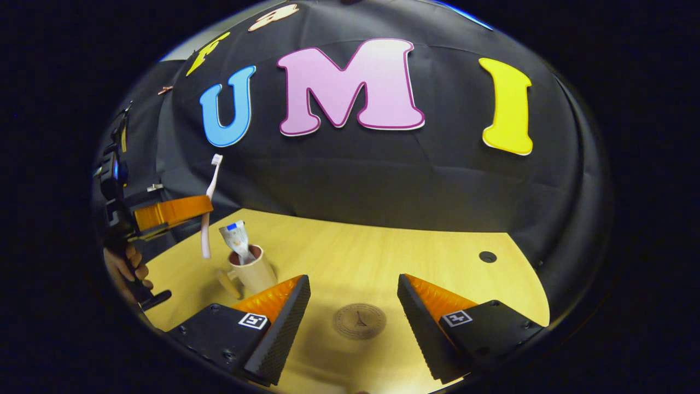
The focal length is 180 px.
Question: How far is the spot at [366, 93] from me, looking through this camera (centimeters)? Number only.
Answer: 32.2

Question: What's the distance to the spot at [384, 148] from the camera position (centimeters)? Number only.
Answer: 39.1

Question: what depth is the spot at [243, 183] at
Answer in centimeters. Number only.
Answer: 58.7

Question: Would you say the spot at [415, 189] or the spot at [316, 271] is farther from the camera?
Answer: spot at [415, 189]

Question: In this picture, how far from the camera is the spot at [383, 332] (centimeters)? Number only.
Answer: 20.8

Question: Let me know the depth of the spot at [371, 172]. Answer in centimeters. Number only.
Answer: 43.7

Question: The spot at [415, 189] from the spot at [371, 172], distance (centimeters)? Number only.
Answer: 12.6

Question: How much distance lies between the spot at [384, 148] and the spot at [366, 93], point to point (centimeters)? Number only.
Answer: 15.4

